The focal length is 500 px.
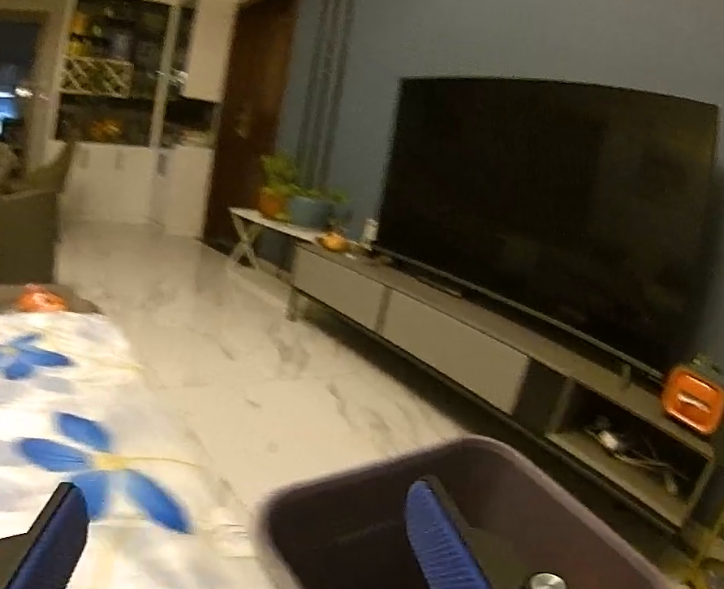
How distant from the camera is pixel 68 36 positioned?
369.4cm

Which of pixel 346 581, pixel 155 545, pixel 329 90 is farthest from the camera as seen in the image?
pixel 329 90

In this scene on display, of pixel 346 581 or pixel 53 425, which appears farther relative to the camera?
pixel 346 581

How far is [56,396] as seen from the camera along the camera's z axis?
0.273m

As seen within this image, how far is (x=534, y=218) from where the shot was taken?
169.2 cm

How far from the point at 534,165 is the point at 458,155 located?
366 millimetres

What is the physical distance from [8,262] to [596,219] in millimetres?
2170

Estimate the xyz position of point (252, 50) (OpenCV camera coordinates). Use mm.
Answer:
(-815, -2091, 3779)

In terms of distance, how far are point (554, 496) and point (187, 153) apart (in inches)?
175.24

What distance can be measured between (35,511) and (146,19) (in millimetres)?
5200

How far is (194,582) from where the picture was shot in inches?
6.88

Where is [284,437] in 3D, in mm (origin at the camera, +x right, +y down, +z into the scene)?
(-217, 410, 1371)

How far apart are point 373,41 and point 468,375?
6.435 feet

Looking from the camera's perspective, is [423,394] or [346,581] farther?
[423,394]

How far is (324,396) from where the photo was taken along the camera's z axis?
5.592 ft

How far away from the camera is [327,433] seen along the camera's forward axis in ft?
4.776

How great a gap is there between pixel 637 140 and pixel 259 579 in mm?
1623

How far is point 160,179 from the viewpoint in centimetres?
439.1

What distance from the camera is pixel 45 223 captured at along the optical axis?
1.756m

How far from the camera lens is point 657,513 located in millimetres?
1019

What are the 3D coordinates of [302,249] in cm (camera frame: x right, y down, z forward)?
(-27.8, -21.3, 233.9)

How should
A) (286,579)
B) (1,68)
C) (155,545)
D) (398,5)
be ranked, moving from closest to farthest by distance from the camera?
(155,545)
(286,579)
(398,5)
(1,68)

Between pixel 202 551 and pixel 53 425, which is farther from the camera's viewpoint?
pixel 53 425
